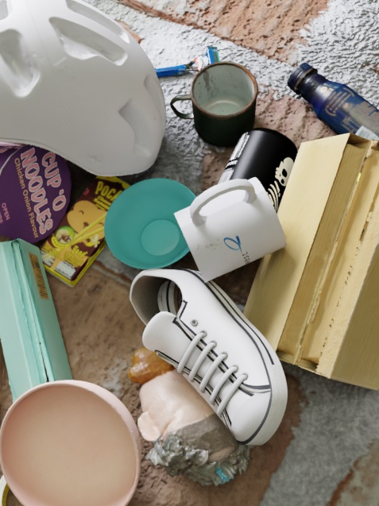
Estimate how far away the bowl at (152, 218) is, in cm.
89.9
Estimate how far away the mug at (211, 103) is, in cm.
94.7
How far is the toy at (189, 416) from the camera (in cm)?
79.4
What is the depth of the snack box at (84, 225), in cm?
92.4
